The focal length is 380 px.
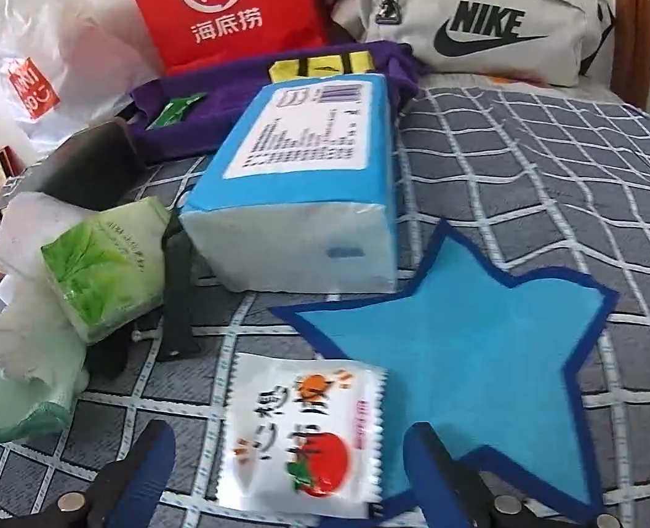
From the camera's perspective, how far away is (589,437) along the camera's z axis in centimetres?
10.8

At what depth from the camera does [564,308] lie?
145mm

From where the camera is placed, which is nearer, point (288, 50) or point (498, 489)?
point (498, 489)

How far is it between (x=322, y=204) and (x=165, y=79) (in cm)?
46.3

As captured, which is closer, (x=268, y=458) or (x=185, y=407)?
(x=268, y=458)

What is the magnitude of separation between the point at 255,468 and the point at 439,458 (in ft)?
0.220

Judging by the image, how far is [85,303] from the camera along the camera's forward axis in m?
0.151

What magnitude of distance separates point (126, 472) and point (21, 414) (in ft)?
0.352

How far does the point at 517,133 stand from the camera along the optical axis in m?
0.277

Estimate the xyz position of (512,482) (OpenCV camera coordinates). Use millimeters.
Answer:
(67, 71, 103)

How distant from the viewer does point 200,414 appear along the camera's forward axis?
0.143 m

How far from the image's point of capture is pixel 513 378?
131mm

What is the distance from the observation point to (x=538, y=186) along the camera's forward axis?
20.6cm

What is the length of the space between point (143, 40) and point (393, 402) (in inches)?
23.96

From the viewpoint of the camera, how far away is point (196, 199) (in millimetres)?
161

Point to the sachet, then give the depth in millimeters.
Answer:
(303, 432), 124 millimeters

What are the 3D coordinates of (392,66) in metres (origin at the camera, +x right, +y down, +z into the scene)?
(0.070, -0.200, 0.341)

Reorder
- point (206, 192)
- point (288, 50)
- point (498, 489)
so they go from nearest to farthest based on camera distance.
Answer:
point (498, 489)
point (206, 192)
point (288, 50)
